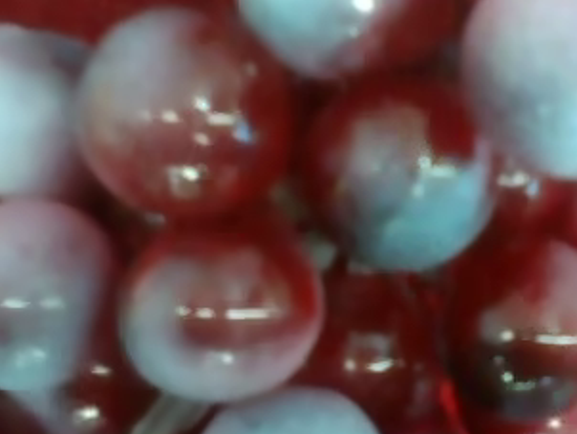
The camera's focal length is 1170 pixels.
is the spot at (x=528, y=190) closer than 20 cm to the camera
Reply YES or NO.
YES.

Depth to the spot at (x=195, y=52), please.
10.8 cm.

how far away is the spot at (x=512, y=205) from the camera in this shot
11.8 cm.

the spot at (x=255, y=33) further than 19 cm from cam
Reply YES or NO.
NO.

Report the point-to-point distance between the spot at (x=6, y=245) and the spot at (x=304, y=8).
3.7 cm.

Checking: how far is the spot at (x=6, y=245) from my camera right now?
11.7 cm.

Estimate the camera's range to the spot at (x=304, y=8).
10.7 cm.

The spot at (x=522, y=266) closer than 5 cm to the lens? Reply YES or NO.
NO.

